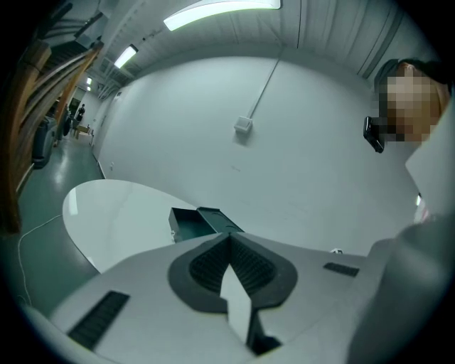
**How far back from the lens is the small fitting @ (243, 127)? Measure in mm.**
About 589 millimetres.

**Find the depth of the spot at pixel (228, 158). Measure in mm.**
I'd estimate 645 millimetres.

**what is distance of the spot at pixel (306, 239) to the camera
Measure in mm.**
The spot at pixel (306, 239) sits about 480 millimetres away.

